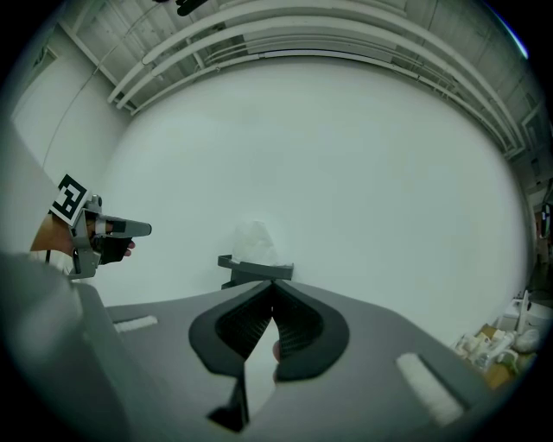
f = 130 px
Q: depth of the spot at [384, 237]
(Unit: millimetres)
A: 345 mm
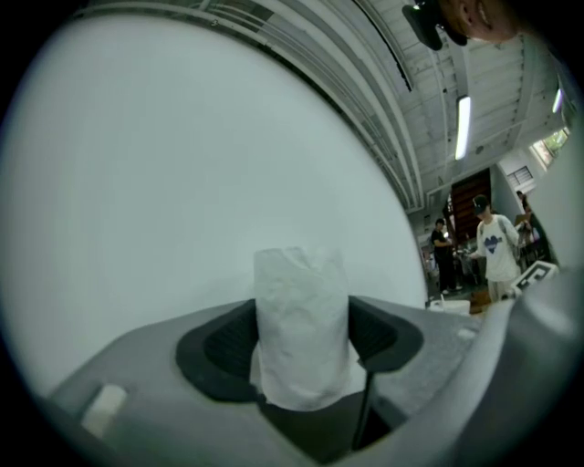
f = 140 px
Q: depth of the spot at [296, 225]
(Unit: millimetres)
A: 192 mm
